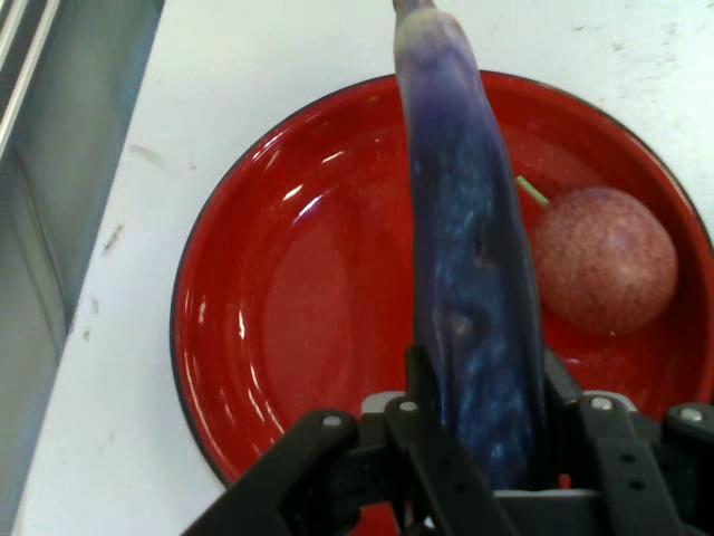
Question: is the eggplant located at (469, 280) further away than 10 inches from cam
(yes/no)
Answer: no

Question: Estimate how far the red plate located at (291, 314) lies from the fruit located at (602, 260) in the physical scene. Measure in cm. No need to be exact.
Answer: about 15 centimeters

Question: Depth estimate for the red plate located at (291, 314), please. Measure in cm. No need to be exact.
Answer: about 34 centimeters

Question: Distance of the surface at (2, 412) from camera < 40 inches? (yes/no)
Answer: yes

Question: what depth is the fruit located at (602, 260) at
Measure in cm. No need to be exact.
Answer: about 27 centimeters

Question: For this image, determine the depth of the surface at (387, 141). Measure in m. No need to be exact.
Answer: about 0.37 meters

